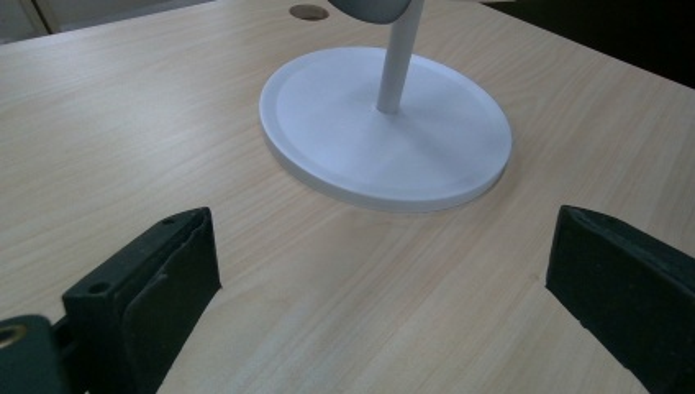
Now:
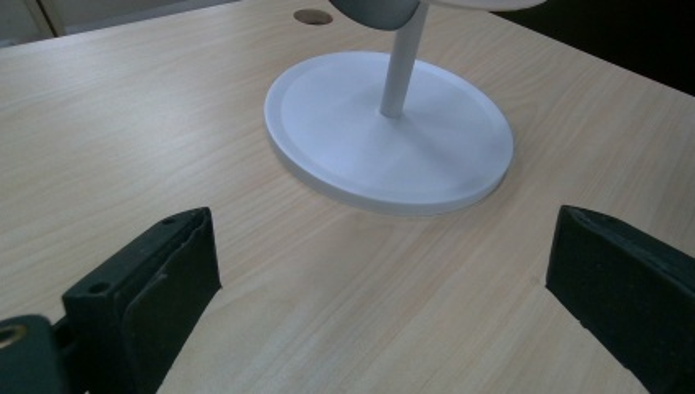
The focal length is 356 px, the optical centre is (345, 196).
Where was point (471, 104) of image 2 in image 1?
[469, 99]
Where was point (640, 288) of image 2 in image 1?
on the gripper
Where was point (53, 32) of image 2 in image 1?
[47, 30]
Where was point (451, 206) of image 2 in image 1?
[449, 202]
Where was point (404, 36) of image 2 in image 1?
[399, 31]
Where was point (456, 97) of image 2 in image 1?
[454, 92]
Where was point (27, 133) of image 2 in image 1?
[18, 133]
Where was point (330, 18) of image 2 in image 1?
[326, 14]
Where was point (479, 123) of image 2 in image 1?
[477, 119]
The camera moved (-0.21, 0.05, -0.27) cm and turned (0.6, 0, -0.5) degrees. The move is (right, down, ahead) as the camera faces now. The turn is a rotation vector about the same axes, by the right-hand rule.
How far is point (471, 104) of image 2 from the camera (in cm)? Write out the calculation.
Match in image 1: (469, 99)
Lens distortion: small
Without the rotation = (469, 99) rotated by (-0.6, 0, 0.5) degrees = (469, 104)
Shift in x = 469 - 471 = -2 px, too small to triangulate
Estimated depth ≈ 32.0 cm
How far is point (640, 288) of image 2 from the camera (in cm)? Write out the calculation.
Match in image 1: it moves with the camera, so can't triangulate
Estimated depth ≈ 6.3 cm
